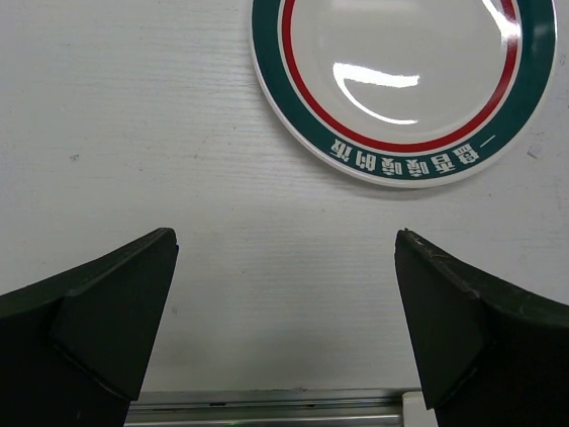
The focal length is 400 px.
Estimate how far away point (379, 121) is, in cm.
23.5
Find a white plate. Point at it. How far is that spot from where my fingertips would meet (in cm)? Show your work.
Where the fingertips would meet: at (283, 238), depth ≈ 14.9 cm
White plate: at (404, 59), depth ≈ 23.7 cm
Forward = object depth - fingertip depth = 23.7 - 14.9 = 8.8 cm
Right of the fingertips ≈ 7.0 cm
Down from the fingertips ≈ -9.8 cm
Straight-line distance = sqrt(forward^2 + right^2 + down^2) = sqrt(8.8^2 + 7.0^2 + (-9.8)^2) = 14.9 cm
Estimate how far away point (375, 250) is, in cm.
23.4
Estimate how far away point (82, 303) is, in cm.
8.8
